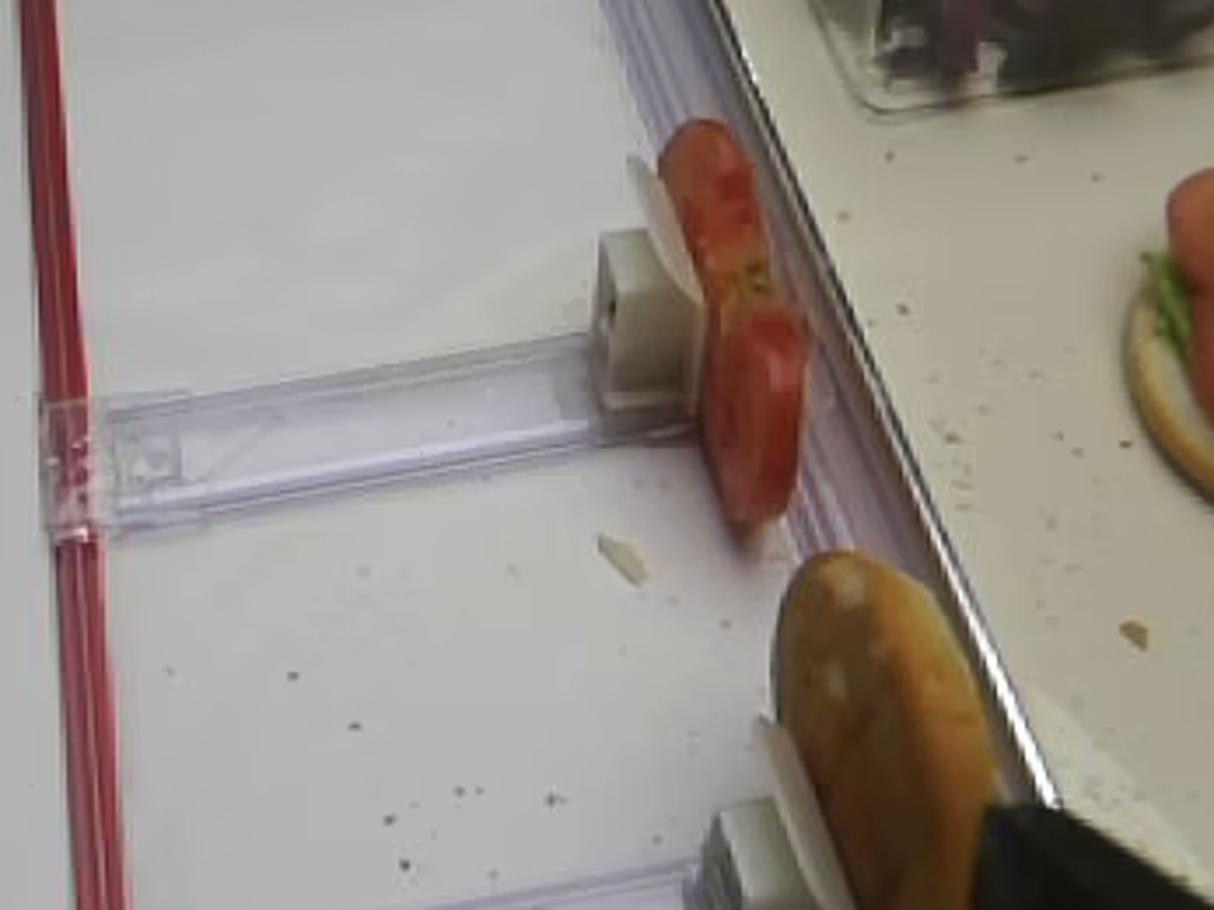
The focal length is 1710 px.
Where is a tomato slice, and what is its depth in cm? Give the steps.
Position in the image: (757, 351)
Endpoints: (742, 527), (760, 307)
Span in the image = sqrt((760 - 742)^2 + (527 - 307)^2) = 221 px
Actual span ≈ 4.7 cm
Depth = focal length * actual span / span in the image = 1710 * 4.7 / 221 = 36.4 cm
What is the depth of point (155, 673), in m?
0.375
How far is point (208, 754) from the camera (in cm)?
36.4
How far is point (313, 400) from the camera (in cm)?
41.5
